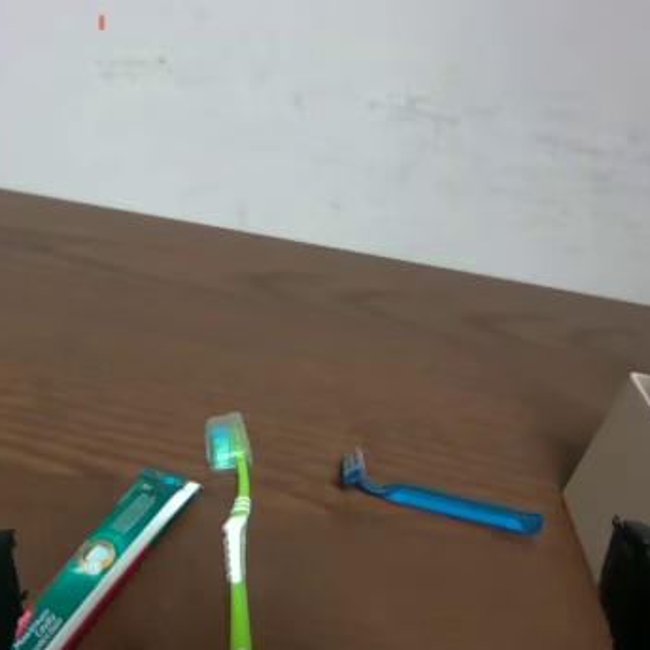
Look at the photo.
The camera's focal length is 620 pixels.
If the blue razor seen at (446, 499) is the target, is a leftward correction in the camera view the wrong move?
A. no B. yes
B
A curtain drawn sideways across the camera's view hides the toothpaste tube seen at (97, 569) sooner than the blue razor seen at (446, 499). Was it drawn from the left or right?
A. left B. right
A
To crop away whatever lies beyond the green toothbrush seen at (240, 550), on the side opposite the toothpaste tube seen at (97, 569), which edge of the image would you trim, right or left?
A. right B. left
A
